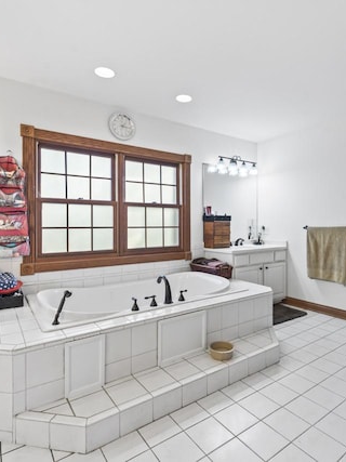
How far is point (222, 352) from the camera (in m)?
2.33
